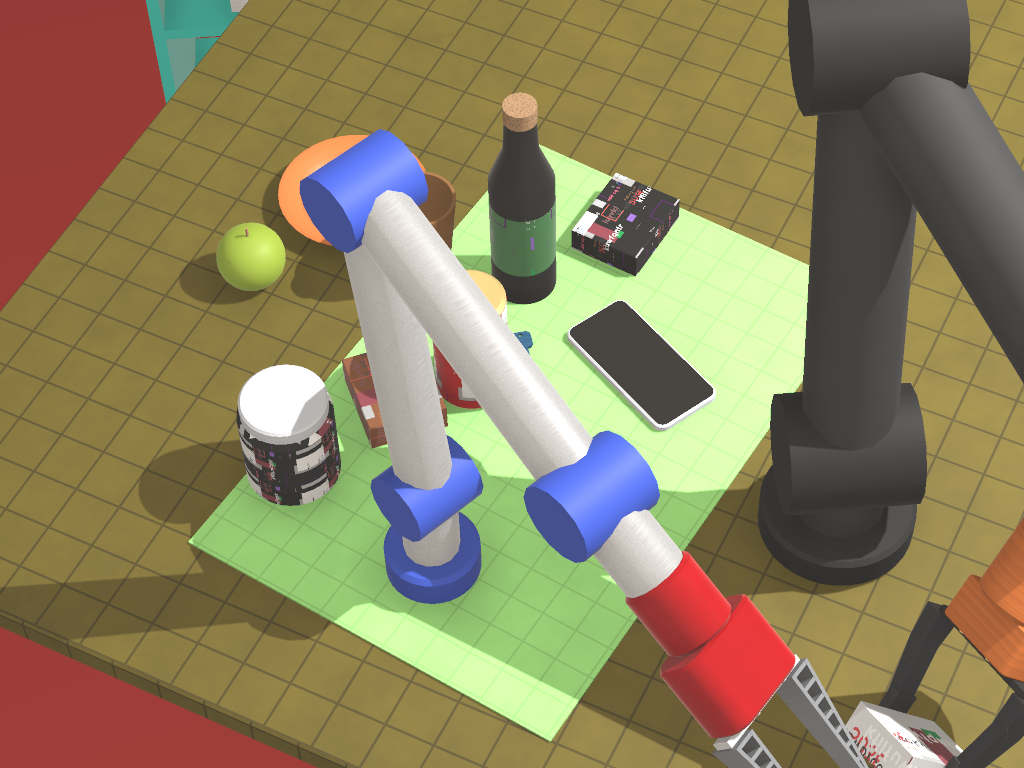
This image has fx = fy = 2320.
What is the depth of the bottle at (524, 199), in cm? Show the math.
Real size ≈ 5.9 cm
Opposite edges: (488, 199), (555, 199)
Size in the image = 555 − 488 = 67 px
Distance from the camera = focal length × real size / size in the image = 2320 × 5.9 / 67 = 204.3 cm
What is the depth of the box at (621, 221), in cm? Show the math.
Real size ≈ 7.5 cm
Opposite edges: (594, 201), (656, 246)
Size in the image = √((656 − 594)² + (246 − 201)²) = 77 px
Distance from the camera = focal length × real size / size in the image = 2320 × 7.5 / 77 = 226.0 cm
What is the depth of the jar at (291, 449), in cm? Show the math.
Real size ≈ 12.2 cm
Opposite edges: (276, 366), (301, 503)
Size in the image = √((301 − 276)² + (503 − 366)²) = 139 px
Distance from the camera = focal length × real size / size in the image = 2320 × 12.2 / 139 = 203.6 cm
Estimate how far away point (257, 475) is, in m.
1.983
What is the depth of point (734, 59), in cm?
233.2
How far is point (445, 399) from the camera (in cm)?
207.0
